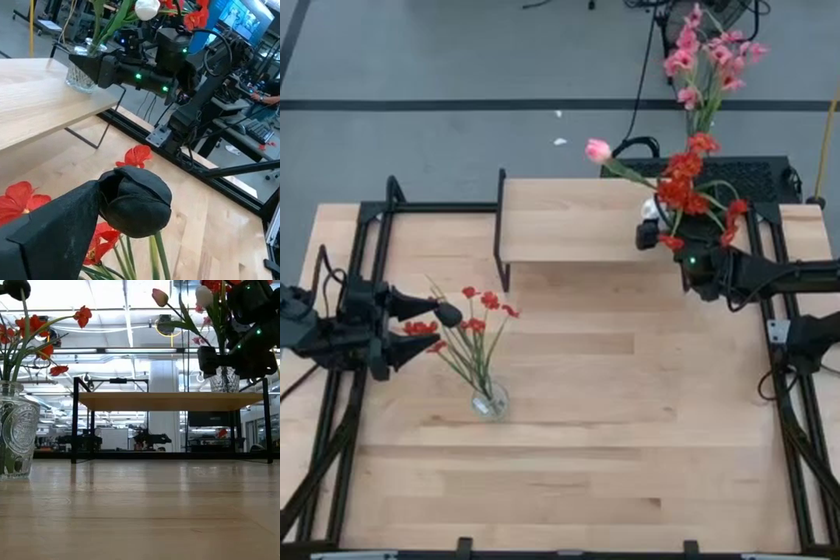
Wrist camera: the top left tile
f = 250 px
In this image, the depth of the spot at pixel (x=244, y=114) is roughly 142.8 centimeters.
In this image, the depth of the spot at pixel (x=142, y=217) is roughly 10.8 centimeters.
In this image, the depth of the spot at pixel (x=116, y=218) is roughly 10.9 centimeters.
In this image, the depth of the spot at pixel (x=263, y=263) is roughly 56.4 centimeters.
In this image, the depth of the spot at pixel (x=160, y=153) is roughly 79.8 centimeters.
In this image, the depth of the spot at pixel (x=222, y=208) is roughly 69.3 centimeters.
